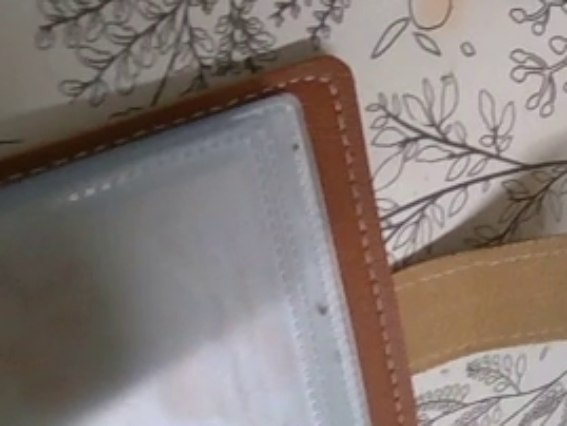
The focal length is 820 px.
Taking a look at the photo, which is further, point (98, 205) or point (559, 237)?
point (559, 237)

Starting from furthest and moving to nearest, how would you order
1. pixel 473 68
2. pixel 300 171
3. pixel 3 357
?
pixel 473 68 → pixel 300 171 → pixel 3 357

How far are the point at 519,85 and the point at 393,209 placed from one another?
0.035m

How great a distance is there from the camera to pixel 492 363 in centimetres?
16.7

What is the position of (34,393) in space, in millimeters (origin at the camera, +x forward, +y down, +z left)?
(107, 24, 33)

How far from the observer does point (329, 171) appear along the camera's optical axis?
0.427ft

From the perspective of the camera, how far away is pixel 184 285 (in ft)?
0.382

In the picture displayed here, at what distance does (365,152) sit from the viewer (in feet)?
0.448

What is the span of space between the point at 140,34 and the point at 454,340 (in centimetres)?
8.4

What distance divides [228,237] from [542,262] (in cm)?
6.9

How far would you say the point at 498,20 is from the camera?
15.0cm

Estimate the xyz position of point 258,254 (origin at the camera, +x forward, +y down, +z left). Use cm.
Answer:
(12.2, 0.6, 0.4)

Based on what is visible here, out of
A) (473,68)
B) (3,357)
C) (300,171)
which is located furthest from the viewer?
(473,68)

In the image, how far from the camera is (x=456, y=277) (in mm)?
155

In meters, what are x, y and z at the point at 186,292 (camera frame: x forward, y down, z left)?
(0.117, 0.011, 0.014)

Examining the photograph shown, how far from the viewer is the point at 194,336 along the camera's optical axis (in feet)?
0.390

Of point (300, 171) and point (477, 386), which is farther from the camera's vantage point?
point (477, 386)

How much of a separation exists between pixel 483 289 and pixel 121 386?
7.7 centimetres

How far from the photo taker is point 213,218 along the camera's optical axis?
11.7cm

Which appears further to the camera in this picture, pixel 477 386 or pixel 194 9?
pixel 477 386

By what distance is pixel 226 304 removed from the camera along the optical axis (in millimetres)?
121

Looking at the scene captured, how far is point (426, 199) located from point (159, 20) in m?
0.059

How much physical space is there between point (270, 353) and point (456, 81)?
0.195 ft
